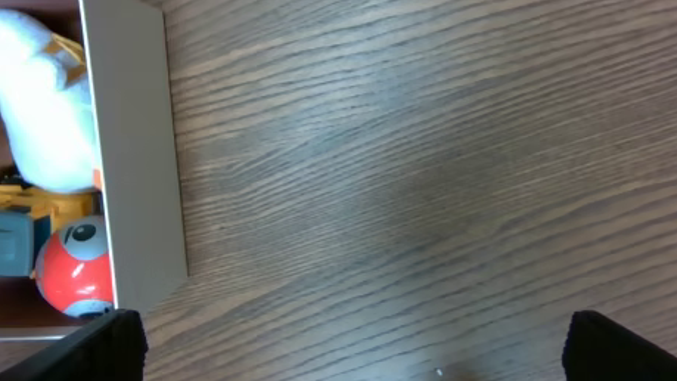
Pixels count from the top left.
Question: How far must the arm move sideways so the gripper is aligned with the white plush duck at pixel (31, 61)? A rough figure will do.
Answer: 18 centimetres left.

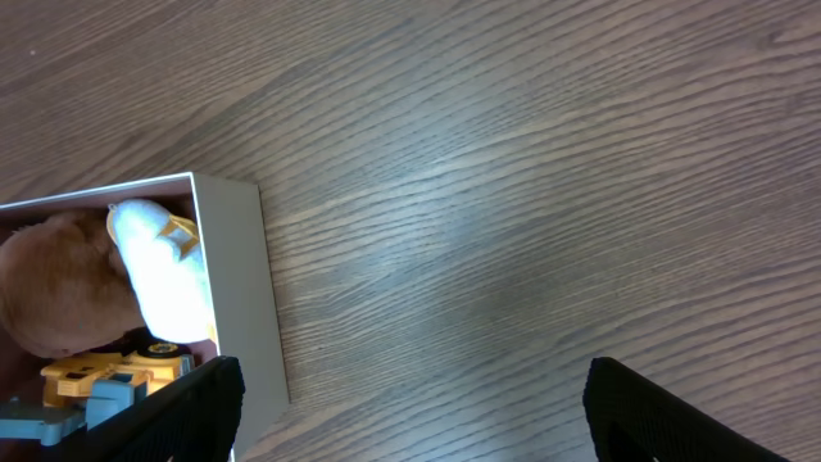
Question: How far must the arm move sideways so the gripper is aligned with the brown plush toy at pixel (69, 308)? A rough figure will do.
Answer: 24 centimetres left.

